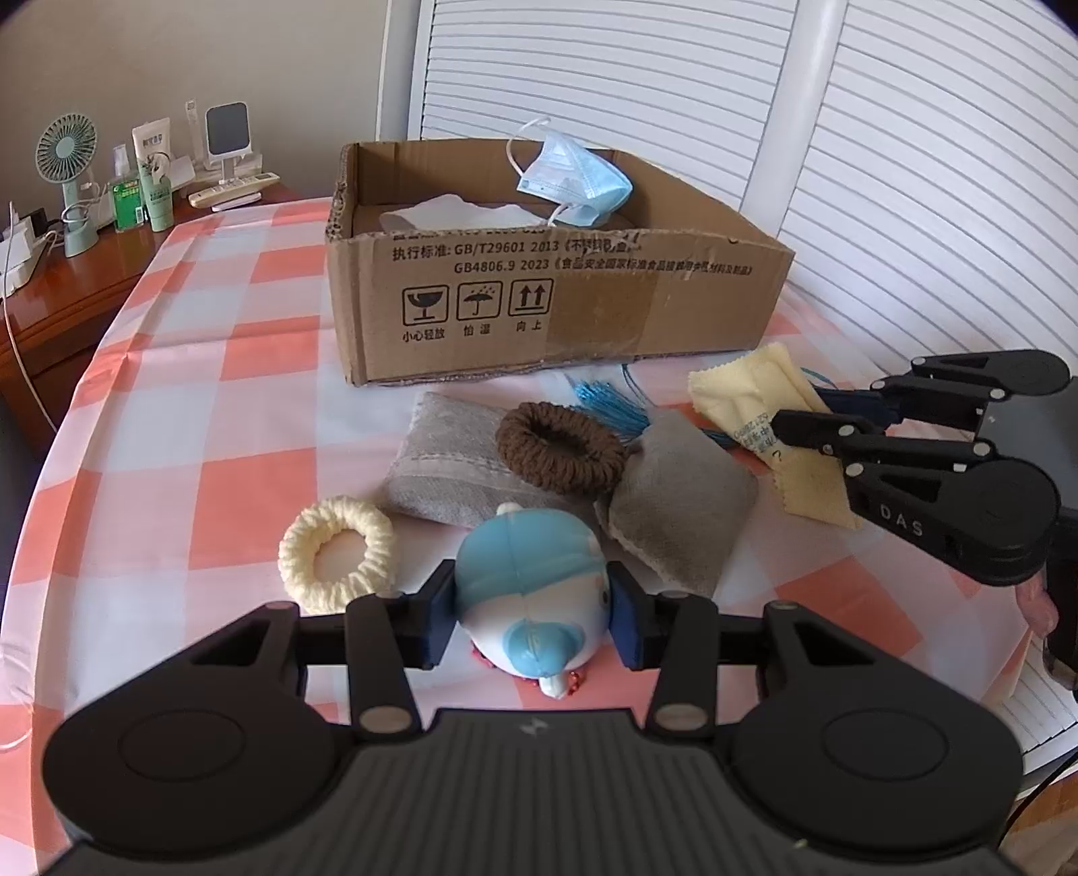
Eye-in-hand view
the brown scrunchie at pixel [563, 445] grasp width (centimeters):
4.9
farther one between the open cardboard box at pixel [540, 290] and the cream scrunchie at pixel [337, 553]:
open cardboard box
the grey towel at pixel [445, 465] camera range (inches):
7.4
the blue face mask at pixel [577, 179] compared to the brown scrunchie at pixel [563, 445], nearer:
brown scrunchie
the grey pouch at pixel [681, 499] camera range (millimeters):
182
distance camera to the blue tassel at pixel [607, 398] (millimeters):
243
